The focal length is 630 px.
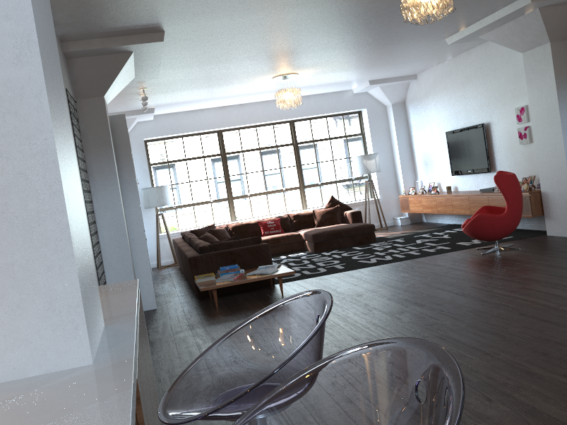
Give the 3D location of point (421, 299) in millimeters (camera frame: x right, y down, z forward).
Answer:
(1312, 827, 5974)

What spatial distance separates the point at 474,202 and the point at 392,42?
310 centimetres

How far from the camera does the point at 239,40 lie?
23.6 feet

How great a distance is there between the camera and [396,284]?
6.93m

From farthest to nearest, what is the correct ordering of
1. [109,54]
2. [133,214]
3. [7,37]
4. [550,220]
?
[550,220] > [133,214] > [109,54] > [7,37]

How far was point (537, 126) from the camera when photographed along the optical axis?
860cm

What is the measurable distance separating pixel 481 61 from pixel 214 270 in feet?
18.6

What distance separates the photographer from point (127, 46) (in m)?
6.31

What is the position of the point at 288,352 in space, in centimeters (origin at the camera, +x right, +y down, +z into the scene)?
(1, 39, 176)

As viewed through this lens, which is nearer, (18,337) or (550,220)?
(18,337)

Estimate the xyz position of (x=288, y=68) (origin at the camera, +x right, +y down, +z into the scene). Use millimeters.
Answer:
(74, -2195, 9556)

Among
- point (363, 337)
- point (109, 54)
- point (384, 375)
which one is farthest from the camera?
point (109, 54)

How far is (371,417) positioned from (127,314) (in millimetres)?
1714

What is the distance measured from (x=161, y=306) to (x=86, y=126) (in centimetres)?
241

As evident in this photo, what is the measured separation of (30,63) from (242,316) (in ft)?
16.0

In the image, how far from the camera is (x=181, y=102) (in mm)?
11288

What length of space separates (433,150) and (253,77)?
432 cm

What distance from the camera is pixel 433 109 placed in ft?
39.5

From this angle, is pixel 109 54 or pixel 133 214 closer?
pixel 109 54

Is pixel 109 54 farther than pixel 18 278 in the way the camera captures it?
Yes

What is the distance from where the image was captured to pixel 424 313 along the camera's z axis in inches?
214

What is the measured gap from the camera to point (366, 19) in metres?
7.16

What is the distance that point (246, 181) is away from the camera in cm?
1315
